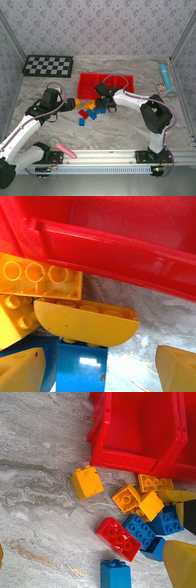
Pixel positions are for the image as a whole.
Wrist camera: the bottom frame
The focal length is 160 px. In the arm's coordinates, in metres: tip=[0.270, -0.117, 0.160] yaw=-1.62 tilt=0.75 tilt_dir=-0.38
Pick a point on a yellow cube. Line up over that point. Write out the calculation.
Yellow cube: pixel (87, 482)
Spot straight below the gripper: (52, 539)
Offset right in the image ~ 0.041 m
Offset up in the image ~ 0.078 m
Image right, in the arm's axes = (cos(yaw), sin(yaw)) = (cos(-1.62), sin(-1.62)) = (-0.049, -0.999)
Image up, in the arm's axes = (-sin(yaw), cos(yaw)) = (0.999, -0.049)
Move = offset right * image right + offset up * image up = 0.041 * (-0.049, -0.999) + 0.078 * (0.999, -0.049) = (0.076, -0.045) m
Target = tip + move = (0.270, -0.117) + (0.076, -0.045) = (0.346, -0.162) m
Distance to move = sqrt(0.076**2 + (-0.045)**2) = 0.088 m
Lined up before moving (within 0.02 m)? 0.088 >= 0.02, so no
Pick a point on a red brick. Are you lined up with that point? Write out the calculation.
Red brick: pixel (118, 538)
Spot straight below the gripper: (52, 539)
Offset right in the image ~ 0.096 m
Offset up in the image ~ 0.001 m
Image right, in the arm's axes = (cos(yaw), sin(yaw)) = (cos(-1.62), sin(-1.62)) = (-0.049, -0.999)
Image up, in the arm's axes = (-sin(yaw), cos(yaw)) = (0.999, -0.049)
Move = offset right * image right + offset up * image up = 0.096 * (-0.049, -0.999) + 0.001 * (0.999, -0.049) = (-0.004, -0.096) m
Target = tip + move = (0.270, -0.117) + (-0.004, -0.096) = (0.266, -0.213) m
Distance to move = sqrt((-0.004)**2 + (-0.096)**2) = 0.096 m
Lined up (within 0.02 m)? 0.096 >= 0.02, so no
